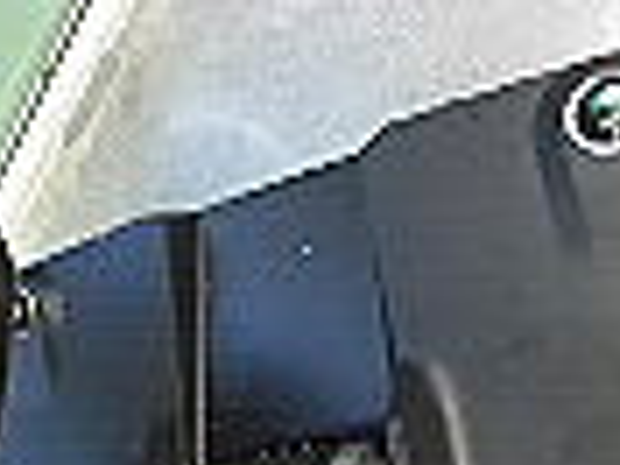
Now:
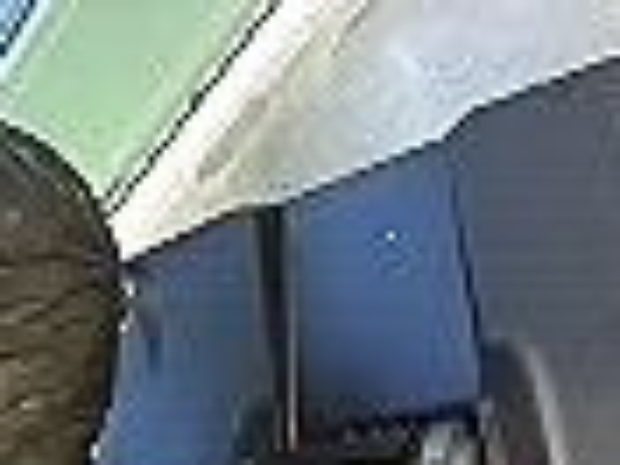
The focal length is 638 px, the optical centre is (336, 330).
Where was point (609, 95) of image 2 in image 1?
[519, 118]
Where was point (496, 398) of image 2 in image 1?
[405, 419]
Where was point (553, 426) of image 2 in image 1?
[461, 448]
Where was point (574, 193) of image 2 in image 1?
[485, 214]
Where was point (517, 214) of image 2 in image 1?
[430, 233]
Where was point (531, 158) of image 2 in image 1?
[445, 178]
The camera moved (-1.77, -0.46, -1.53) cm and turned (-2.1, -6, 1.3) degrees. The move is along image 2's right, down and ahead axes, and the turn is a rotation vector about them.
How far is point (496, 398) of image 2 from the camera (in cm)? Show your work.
Match in image 1: (405, 419)
Lens distortion: small
Without the rotation = (405, 419) rotated by (2.1, 6, -1.3) degrees = (475, 394)
Shift in x = 475 − 496 = -21 px
Pixels from centre = 475 − 336 = 139 px
Depth = (focal length × move right − pixels from centre × move ahead) / shift = (638 × (-1.77) − 139 × (-1.53)) / (-21) = (-1129.26 − (-212.67)) / (-21) = -916.59 / (-21) = 43.6 cm
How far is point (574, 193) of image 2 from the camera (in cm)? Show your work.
Match in image 1: (485, 214)
Lens distortion: small
Without the rotation = (485, 214) rotated by (2.1, 6, -1.3) degrees = (556, 181)
Shift in x = 556 − 574 = -18 px
Pixels from centre = 556 − 336 = 220 px
Depth = (focal length × move right − pixels from centre × move ahead) / shift = (638 × (-1.77) − 220 × (-1.53)) / (-18) = (-1129.26 − (-336.6)) / (-18) = -792.66 / (-18) = 44.0 cm
